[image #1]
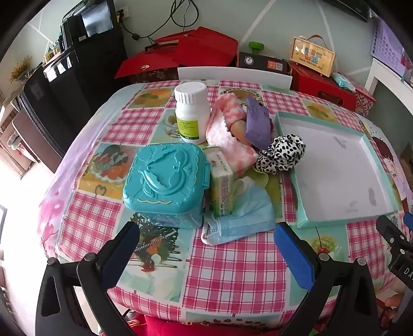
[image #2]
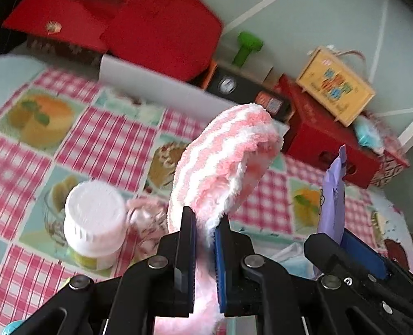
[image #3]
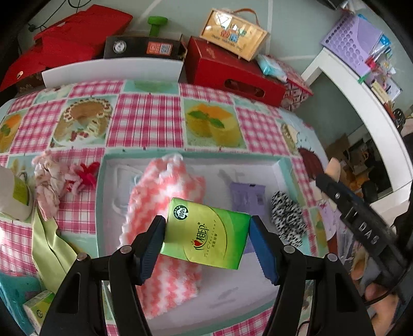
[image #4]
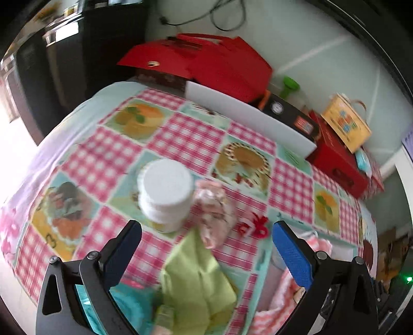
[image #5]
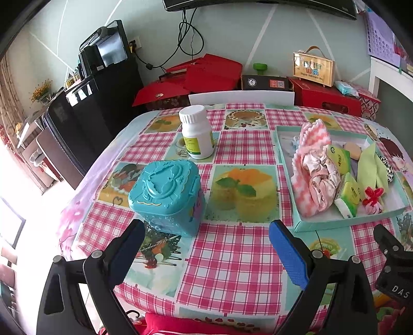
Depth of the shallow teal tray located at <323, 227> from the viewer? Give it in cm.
16.6cm
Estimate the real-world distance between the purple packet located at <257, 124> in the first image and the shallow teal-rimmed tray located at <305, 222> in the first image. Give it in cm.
16.9cm
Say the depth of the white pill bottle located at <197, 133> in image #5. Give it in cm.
27.9cm
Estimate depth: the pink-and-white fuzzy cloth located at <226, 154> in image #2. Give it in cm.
12.4cm
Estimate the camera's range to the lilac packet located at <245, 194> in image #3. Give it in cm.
22.5cm
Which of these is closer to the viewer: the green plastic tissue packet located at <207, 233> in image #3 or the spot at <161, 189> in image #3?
the green plastic tissue packet located at <207, 233> in image #3
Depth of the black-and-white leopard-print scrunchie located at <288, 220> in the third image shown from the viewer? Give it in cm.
22.0cm
